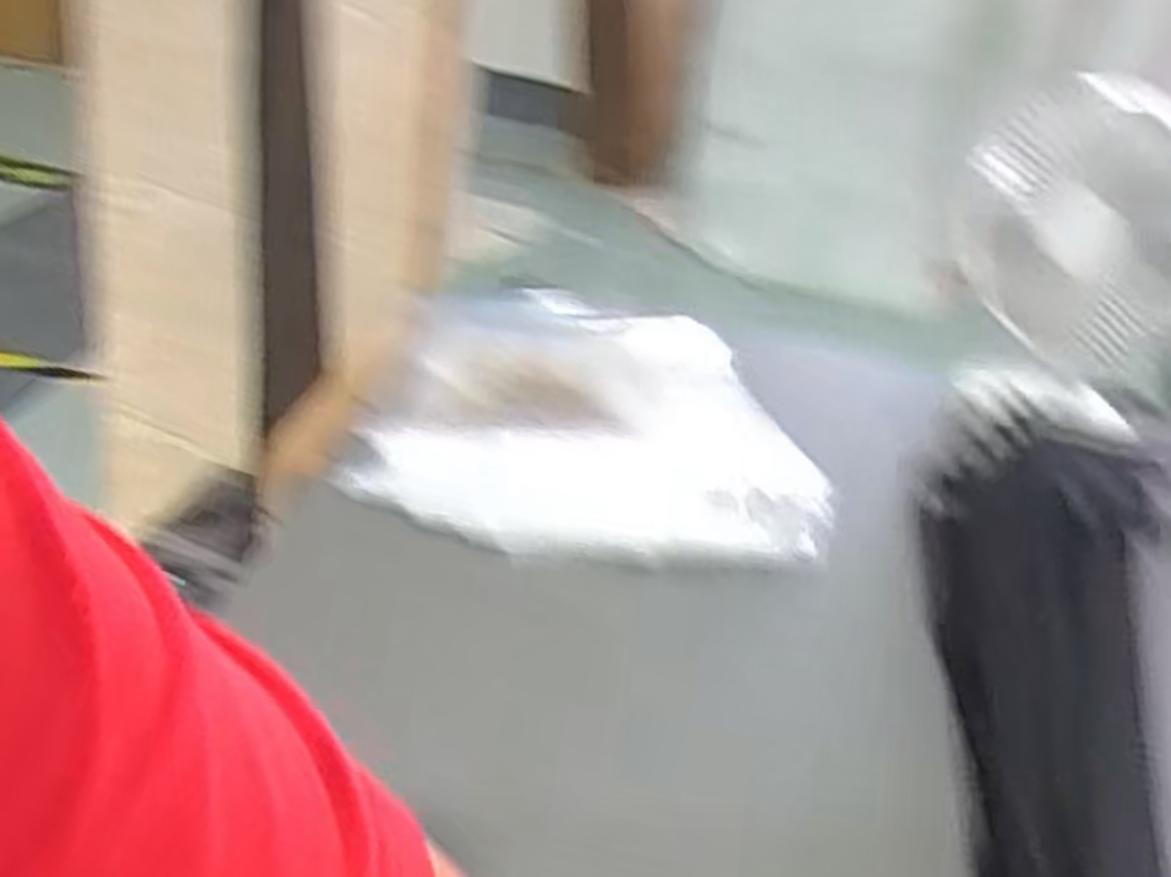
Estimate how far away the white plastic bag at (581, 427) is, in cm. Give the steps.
Edges: (358, 424), (834, 521)
Real span ≈ 34.1 cm
Apparent span = sqrt((834 - 358)^2 + (521 - 424)^2) = 486 px
Focal length ≈ 1200 px
Distance = focal length * real span / apparent span = 1200 * 34.1 / 486 = 84.2 cm
